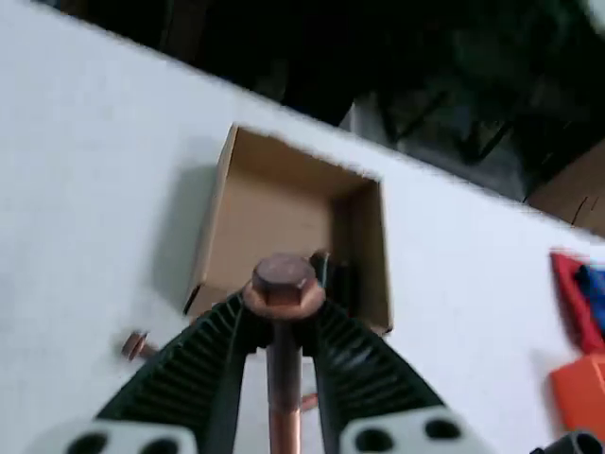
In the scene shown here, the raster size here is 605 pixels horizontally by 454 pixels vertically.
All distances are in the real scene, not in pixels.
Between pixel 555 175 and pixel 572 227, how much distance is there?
36.0 cm

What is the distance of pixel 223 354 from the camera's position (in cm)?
9.8

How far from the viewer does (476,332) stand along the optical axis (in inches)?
16.96

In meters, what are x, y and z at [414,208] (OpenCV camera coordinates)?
(0.129, -0.021, 0.491)

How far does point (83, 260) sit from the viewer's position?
1.000 feet

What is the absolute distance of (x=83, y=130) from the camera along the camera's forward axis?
359mm

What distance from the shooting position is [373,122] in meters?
1.717

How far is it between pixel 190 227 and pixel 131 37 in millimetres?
1279

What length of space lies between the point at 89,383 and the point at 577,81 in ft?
7.794

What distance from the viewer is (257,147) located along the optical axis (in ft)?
1.256

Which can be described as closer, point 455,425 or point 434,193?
point 455,425

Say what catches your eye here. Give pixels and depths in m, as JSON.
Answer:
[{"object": "copper bolt", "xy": [284, 282], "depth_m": 0.113}]

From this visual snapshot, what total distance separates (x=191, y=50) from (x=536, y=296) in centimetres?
94.0

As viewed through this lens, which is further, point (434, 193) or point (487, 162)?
point (487, 162)

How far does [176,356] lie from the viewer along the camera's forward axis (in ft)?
0.315

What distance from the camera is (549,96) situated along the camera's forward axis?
208.9 centimetres

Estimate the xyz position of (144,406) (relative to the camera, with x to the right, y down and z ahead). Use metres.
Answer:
(-0.030, 0.034, 0.082)

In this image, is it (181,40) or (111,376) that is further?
(181,40)
